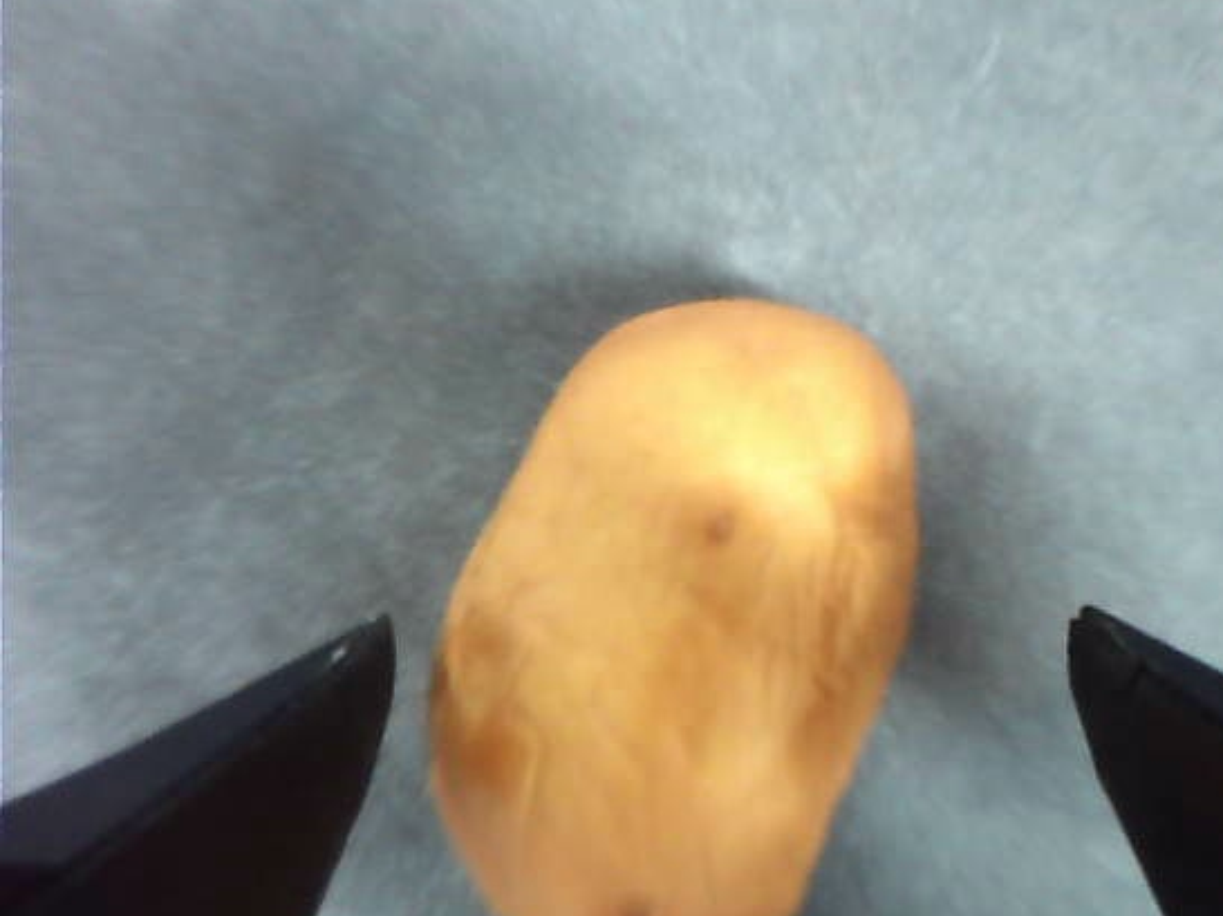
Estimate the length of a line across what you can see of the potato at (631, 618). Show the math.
Actual size ≈ 5.7 cm
Endpoints: (472, 555), (873, 715)
Apparent size = √((873 - 472)² + (715 - 555)²) = 432 px
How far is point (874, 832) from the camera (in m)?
0.167
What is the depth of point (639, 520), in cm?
12.2
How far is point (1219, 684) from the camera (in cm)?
10.8
